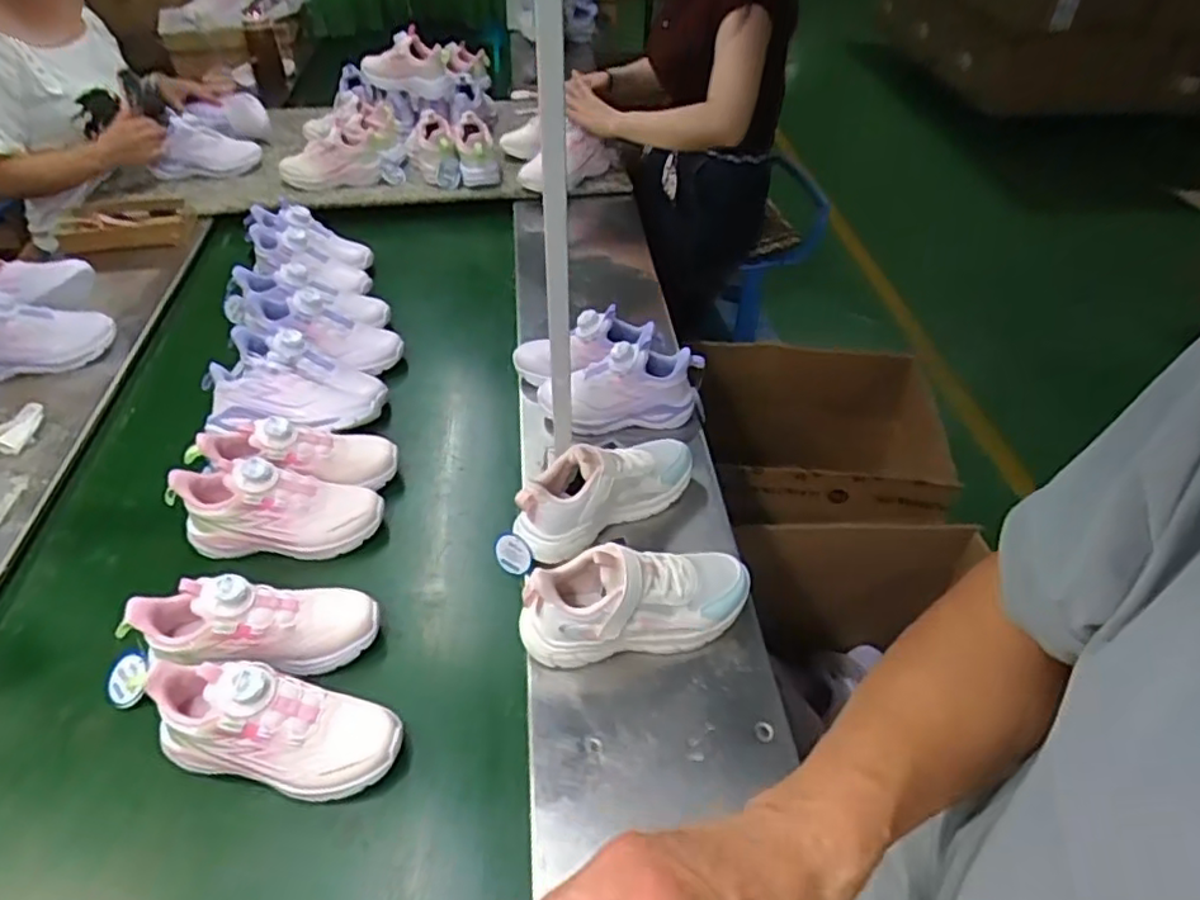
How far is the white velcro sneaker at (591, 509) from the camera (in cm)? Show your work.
Opposite edges: (513, 532), (684, 444)
True span parallel to the image plane ≈ 21.6 cm
Span in pixels = sqrt((684 - 513)^2 + (532 - 444)^2) = 192 px
Focal length ≈ 730 px
Distance = focal length * true span / span in pixels = 730 * 21.6 / 192 = 82.1 cm
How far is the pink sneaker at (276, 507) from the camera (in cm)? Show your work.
Opposite edges: (166, 496), (384, 500)
True span parallel to the image plane ≈ 24.5 cm
Span in pixels = sqrt((384 - 166)^2 + (500 - 496)^2) = 218 px
Distance = focal length * true span / span in pixels = 730 * 24.5 / 218 = 82.0 cm
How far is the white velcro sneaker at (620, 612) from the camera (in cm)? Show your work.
Opposite edges: (519, 617), (750, 582)
True span parallel to the image plane ≈ 22.8 cm
Span in pixels = sqrt((750 - 519)^2 + (617 - 582)^2) = 234 px
Distance = focal length * true span / span in pixels = 730 * 22.8 / 234 = 71.1 cm
